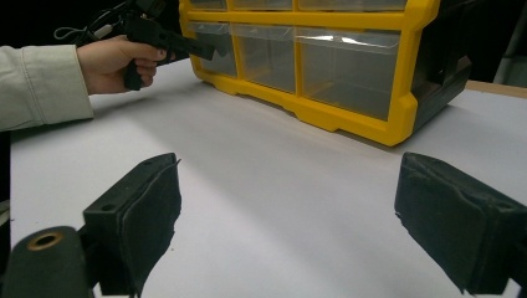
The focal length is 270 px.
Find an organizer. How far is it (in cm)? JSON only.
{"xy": [357, 62], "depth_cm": 25.9}
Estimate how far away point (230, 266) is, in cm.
17.2
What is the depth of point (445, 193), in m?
0.074
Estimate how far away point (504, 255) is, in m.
0.063
